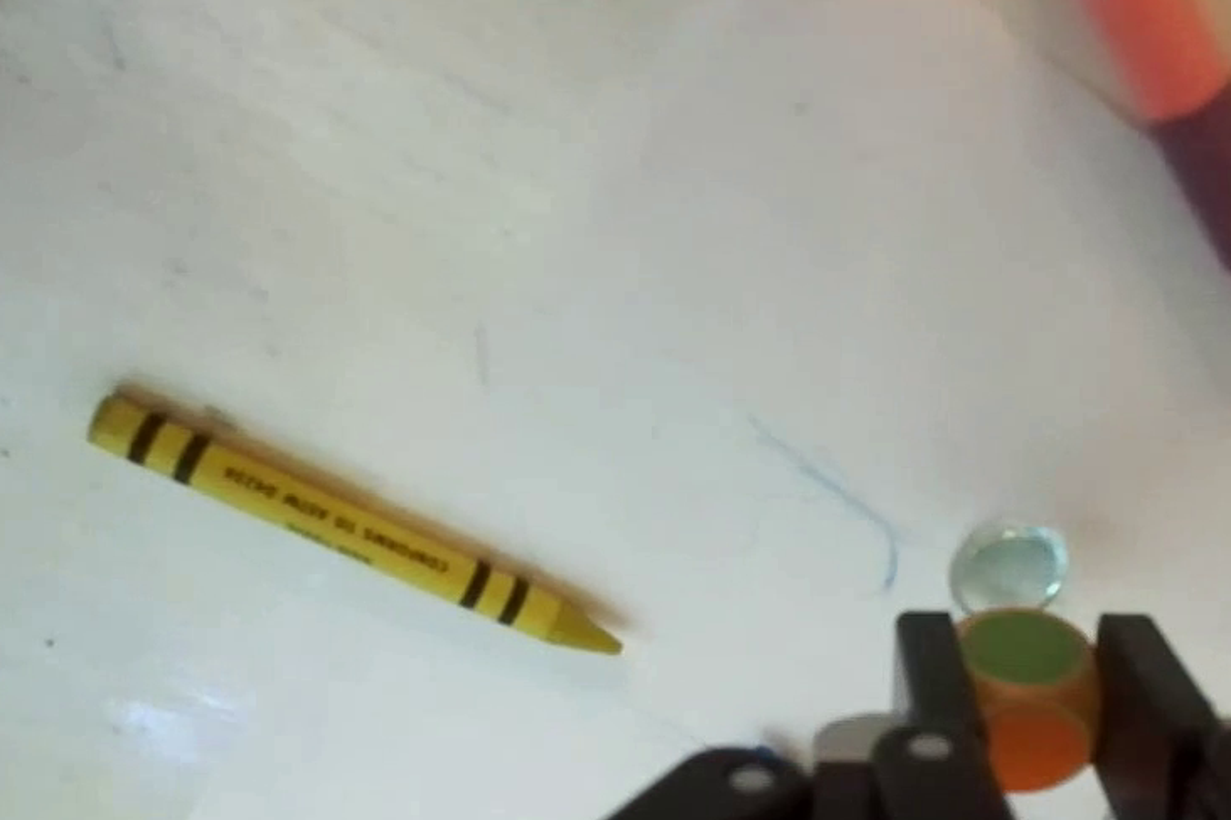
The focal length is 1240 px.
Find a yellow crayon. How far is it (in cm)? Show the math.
Pixel: (154, 440)
Edge pixels: (96, 412), (621, 644)
Size in the image = sqrt((621 - 96)^2 + (644 - 412)^2) = 574 px
Physical size ≈ 8.6 cm
Depth = focal length * physical size / size in the image = 1240 * 8.6 / 574 = 18.6 cm
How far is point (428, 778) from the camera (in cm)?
23.9
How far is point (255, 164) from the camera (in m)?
0.159
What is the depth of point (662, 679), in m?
0.219
